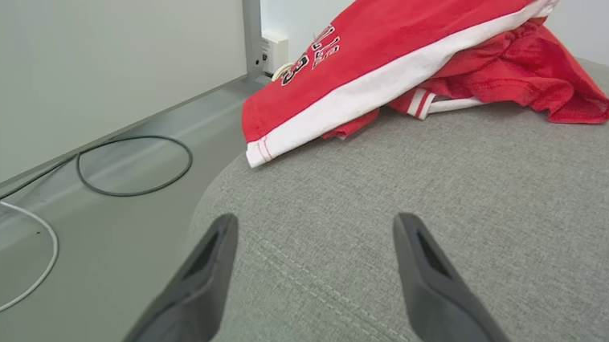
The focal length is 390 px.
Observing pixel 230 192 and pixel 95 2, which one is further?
pixel 95 2

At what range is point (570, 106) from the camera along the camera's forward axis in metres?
0.31

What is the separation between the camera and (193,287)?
8.1cm

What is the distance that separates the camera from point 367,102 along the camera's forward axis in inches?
11.54

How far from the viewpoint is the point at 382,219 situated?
239mm

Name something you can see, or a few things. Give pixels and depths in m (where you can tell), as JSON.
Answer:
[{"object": "garment", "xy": [431, 46], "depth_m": 0.290}, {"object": "white cable", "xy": [13, 302]}]

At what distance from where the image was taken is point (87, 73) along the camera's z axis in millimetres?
653

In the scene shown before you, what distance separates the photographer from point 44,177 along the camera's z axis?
2.214 feet

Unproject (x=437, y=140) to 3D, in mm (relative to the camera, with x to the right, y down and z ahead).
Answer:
(99, -23, 293)

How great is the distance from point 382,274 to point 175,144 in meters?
0.68

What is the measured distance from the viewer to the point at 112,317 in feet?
1.55

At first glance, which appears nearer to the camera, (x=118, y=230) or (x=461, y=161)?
(x=461, y=161)

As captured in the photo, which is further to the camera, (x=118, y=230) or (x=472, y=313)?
(x=118, y=230)

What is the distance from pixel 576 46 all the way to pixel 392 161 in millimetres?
531

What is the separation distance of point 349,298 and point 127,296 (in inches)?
15.70

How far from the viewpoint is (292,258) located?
23.5 centimetres

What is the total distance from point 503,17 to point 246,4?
657 mm

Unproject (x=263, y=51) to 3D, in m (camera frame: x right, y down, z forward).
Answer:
(-0.096, -0.278, 0.956)
